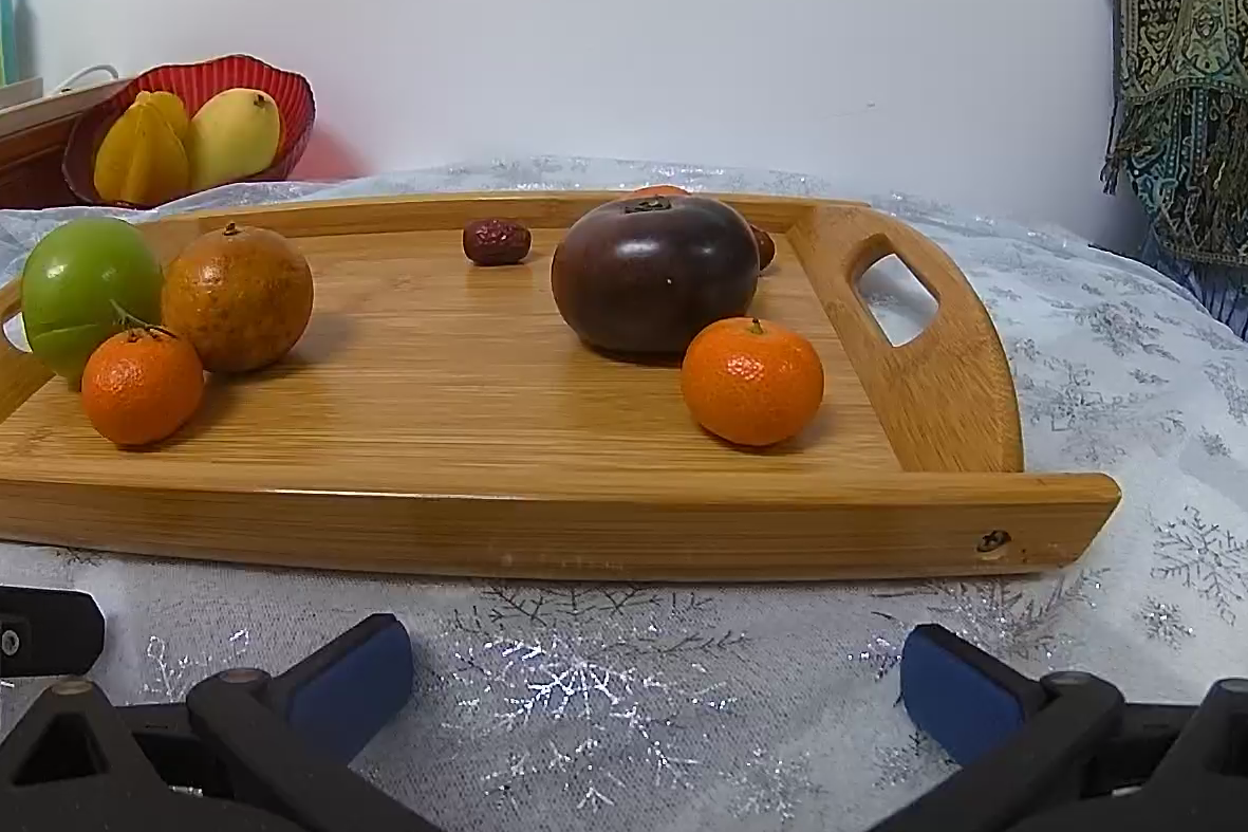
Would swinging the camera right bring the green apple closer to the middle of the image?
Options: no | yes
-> no
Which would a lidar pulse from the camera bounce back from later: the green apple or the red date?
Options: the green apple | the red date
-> the red date
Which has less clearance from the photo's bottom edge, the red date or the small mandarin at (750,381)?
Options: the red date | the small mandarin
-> the small mandarin
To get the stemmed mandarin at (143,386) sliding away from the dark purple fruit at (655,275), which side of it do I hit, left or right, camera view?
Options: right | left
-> right
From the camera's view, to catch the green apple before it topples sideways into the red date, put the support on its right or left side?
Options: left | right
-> right
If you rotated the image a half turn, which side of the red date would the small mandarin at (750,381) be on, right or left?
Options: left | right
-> left
